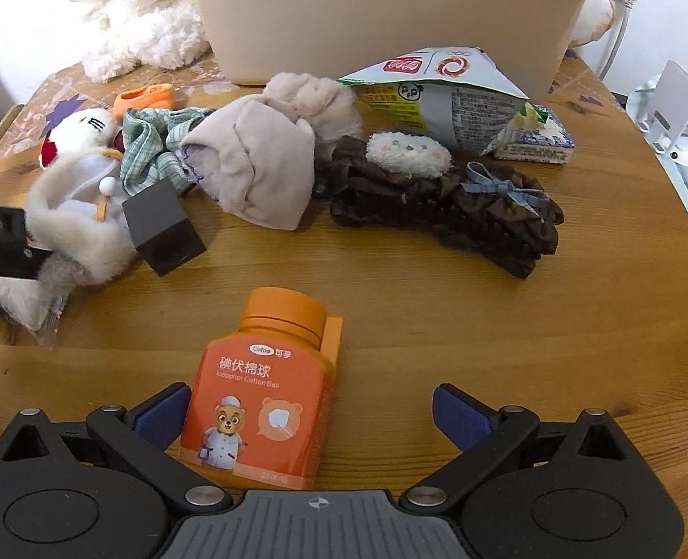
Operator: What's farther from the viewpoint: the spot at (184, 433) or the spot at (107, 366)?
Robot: spot at (107, 366)
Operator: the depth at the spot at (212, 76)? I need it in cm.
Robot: 29.6
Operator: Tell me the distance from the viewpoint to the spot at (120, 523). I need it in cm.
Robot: 4.1
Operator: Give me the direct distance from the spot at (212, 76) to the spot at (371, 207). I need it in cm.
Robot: 22.8
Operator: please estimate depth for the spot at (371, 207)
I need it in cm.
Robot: 18.8
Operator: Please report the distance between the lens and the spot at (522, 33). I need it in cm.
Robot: 18.9
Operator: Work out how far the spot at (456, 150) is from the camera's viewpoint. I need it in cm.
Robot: 20.2
